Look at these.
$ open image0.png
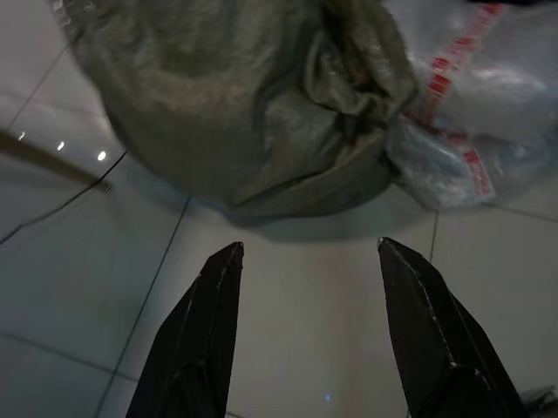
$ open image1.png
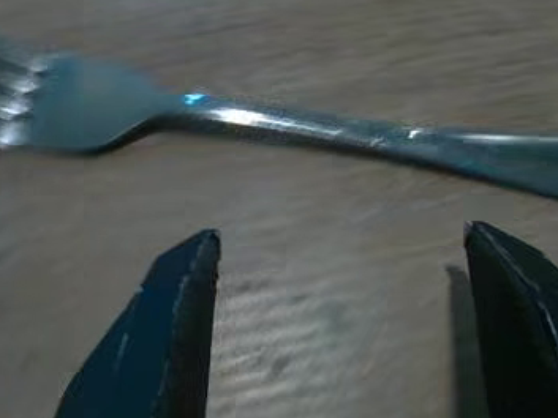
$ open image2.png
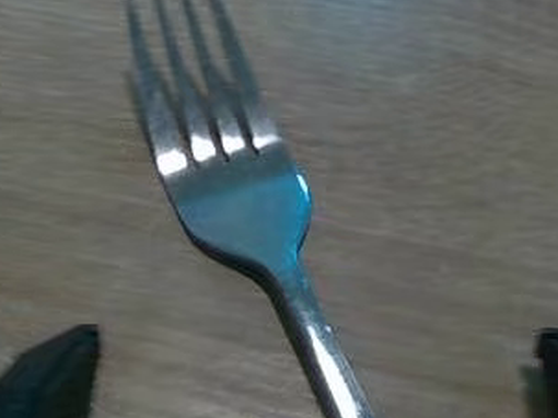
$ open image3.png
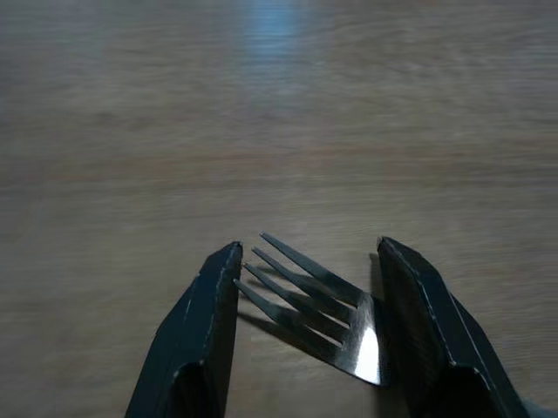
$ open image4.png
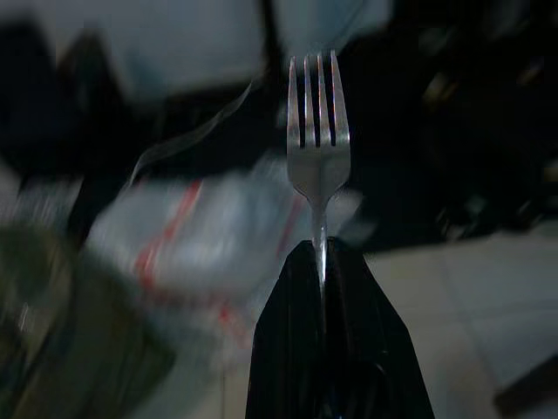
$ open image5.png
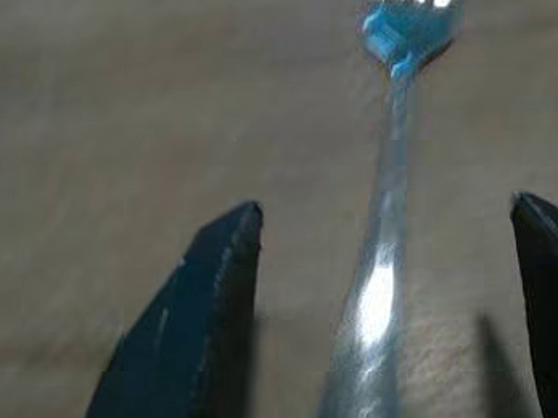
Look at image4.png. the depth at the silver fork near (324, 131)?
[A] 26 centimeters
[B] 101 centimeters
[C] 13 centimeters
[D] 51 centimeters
[C] 13 centimeters
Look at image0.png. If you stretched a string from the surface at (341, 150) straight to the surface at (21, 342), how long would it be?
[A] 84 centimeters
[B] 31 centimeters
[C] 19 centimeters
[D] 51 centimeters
[A] 84 centimeters
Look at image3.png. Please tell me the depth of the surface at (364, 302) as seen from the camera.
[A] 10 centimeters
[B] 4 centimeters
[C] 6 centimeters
[A] 10 centimeters
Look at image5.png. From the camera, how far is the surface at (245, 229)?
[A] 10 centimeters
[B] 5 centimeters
[A] 10 centimeters
